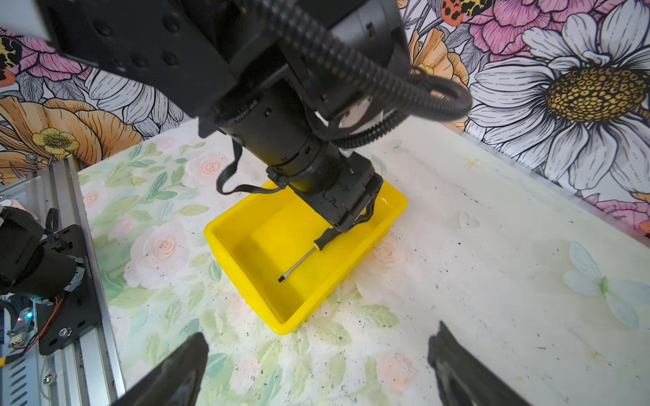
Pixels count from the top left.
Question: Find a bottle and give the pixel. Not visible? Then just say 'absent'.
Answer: absent

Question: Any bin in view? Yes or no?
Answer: Yes.

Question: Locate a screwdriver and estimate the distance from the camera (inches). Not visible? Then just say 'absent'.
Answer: (326, 239), 14.2 inches

